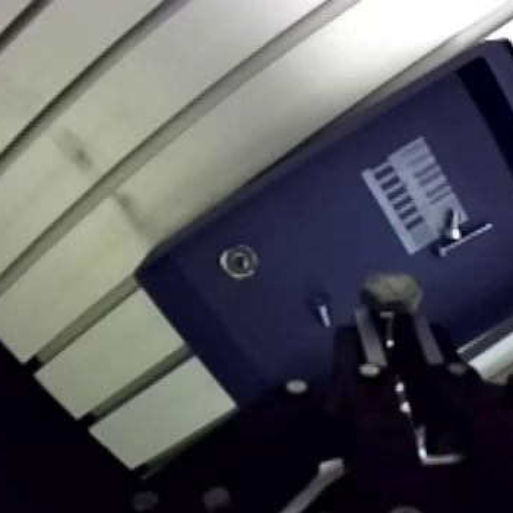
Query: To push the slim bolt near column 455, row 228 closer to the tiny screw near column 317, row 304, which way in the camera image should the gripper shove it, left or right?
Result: left
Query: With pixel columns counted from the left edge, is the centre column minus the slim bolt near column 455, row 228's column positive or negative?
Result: negative
